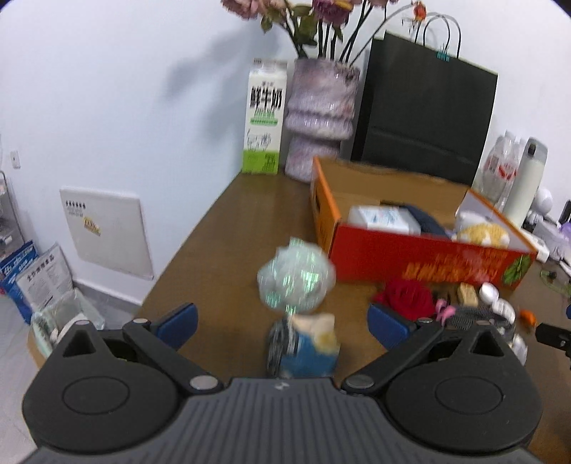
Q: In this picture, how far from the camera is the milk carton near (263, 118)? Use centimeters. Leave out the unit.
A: 46.9
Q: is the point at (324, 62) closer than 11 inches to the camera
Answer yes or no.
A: no
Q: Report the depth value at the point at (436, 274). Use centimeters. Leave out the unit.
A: 26.8
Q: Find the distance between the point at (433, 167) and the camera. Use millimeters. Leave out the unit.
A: 456
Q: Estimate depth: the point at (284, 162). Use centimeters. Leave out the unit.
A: 57.0
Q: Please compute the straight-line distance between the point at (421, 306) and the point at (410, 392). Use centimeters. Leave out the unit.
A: 19.3
